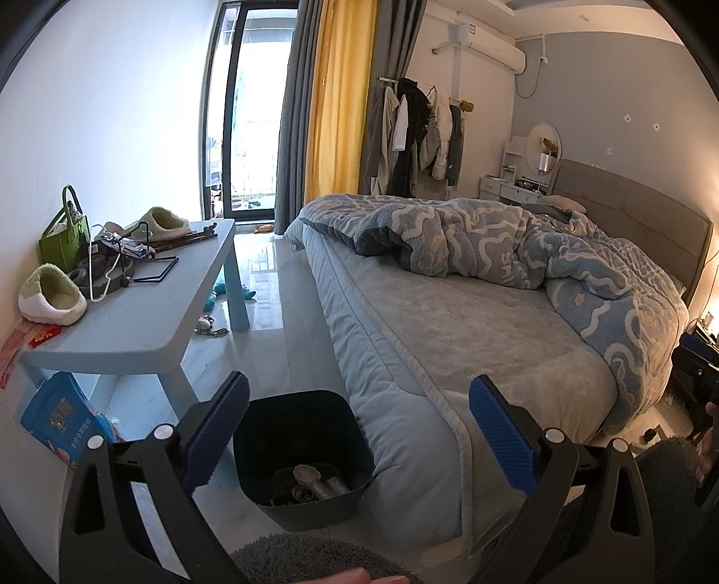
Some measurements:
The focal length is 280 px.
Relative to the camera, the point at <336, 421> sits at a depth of 0.52 m.
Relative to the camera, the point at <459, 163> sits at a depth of 2.05 m.
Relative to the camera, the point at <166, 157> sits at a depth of 1.22 m.
